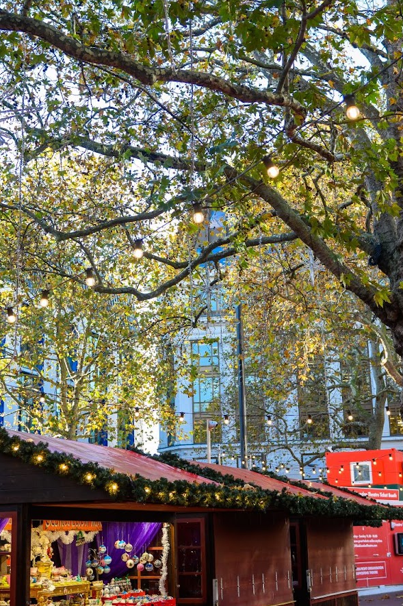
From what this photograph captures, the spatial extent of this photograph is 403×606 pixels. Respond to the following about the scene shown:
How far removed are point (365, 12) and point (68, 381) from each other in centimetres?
1911

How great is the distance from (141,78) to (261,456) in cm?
3282

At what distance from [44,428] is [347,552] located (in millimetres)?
12157

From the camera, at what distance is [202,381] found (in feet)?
132

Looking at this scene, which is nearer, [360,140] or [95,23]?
[95,23]

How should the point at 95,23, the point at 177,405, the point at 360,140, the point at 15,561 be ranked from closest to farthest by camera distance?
the point at 15,561
the point at 95,23
the point at 360,140
the point at 177,405

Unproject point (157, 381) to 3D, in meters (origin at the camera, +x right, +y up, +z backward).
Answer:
(-1.25, -2.18, -25.54)

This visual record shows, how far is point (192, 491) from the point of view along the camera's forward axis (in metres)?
9.46

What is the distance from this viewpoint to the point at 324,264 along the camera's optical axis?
14.3 m

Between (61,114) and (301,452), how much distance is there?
95.0 ft

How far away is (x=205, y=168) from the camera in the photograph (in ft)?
38.8

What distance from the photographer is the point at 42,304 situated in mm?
15222

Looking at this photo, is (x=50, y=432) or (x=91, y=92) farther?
(x=50, y=432)

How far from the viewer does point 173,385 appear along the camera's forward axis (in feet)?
89.2

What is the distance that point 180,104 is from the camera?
1328 centimetres

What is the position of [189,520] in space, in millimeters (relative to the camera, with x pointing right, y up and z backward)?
(-148, -2731, -11543)

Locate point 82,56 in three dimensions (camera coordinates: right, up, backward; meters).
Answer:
(-1.14, 2.37, -8.67)

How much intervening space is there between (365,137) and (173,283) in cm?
440

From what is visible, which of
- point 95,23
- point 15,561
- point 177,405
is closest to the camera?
point 15,561

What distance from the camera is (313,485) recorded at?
1665 centimetres

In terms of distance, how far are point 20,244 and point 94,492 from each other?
5.94 m

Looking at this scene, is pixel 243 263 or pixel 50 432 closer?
pixel 243 263

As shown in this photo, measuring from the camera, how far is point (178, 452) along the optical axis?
164ft
